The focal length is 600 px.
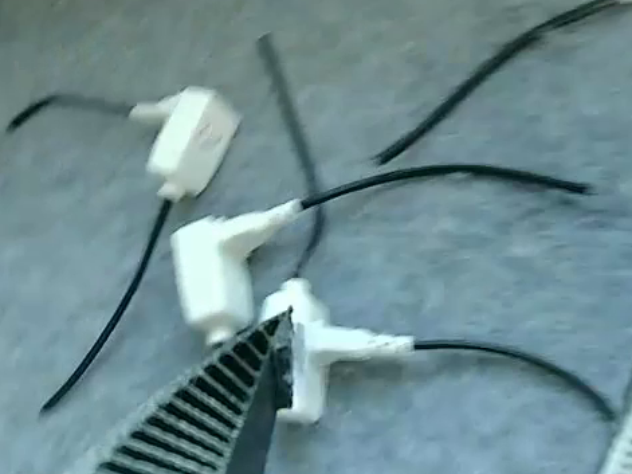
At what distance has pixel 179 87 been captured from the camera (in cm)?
36.9

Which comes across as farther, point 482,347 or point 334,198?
point 334,198

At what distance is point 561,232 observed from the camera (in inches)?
9.48

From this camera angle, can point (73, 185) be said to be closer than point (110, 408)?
No

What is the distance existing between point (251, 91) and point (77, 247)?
134mm

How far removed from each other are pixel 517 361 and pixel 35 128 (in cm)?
34.3

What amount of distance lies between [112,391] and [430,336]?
0.526 ft

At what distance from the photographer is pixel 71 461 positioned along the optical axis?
29.5 cm

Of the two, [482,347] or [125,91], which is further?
[125,91]

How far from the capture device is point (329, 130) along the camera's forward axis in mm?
309

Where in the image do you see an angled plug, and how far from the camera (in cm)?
[313, 356], 23.9 cm

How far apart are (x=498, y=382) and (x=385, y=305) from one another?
5.5cm

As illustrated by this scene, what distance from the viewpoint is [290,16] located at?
355mm

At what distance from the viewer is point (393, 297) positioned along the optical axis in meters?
0.258

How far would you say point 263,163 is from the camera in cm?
31.8

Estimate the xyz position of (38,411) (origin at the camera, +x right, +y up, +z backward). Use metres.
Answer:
(-0.144, -0.090, -0.316)

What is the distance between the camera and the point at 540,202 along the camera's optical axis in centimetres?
25.0

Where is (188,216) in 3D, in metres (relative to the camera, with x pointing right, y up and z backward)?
(-0.068, 0.011, -0.323)
